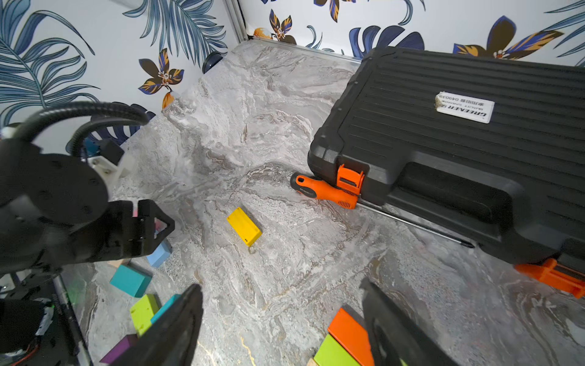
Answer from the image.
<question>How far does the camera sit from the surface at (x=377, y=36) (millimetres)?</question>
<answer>489</answer>
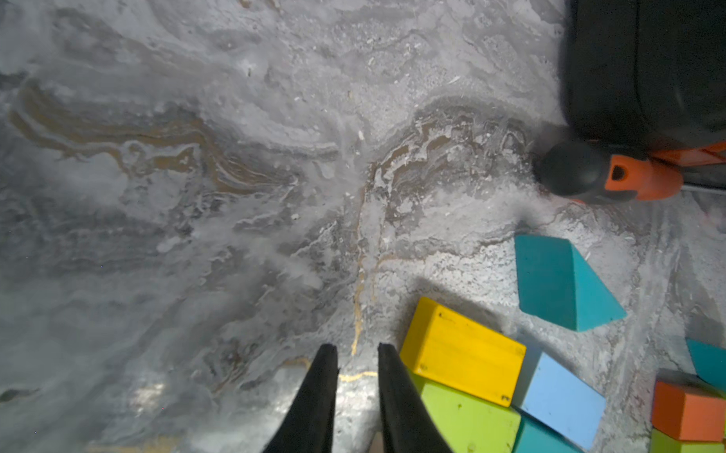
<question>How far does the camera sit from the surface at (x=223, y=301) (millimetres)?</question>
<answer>100</answer>
